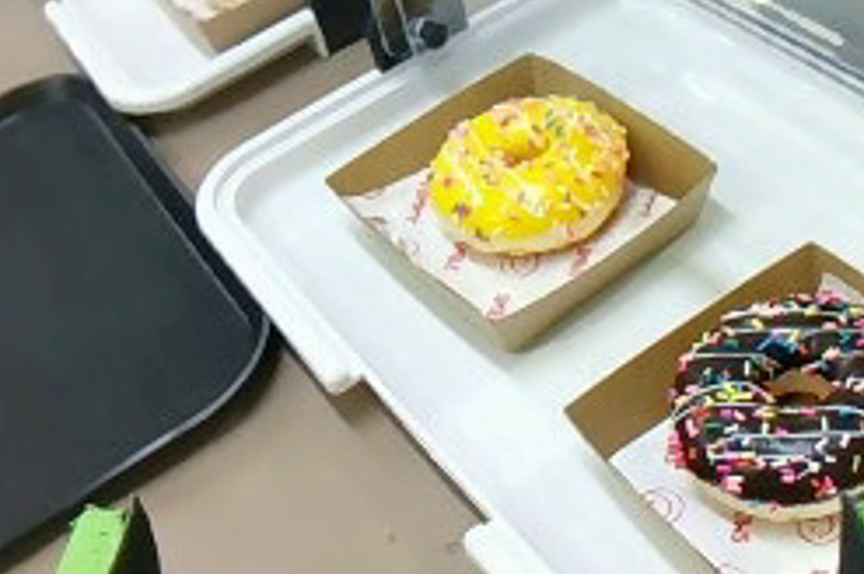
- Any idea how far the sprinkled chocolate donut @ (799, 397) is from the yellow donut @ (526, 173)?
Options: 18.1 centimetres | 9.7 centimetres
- 18.1 centimetres
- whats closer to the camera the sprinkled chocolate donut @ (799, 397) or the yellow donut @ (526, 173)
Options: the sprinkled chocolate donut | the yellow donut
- the sprinkled chocolate donut
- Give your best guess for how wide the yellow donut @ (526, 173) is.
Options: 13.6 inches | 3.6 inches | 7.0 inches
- 3.6 inches
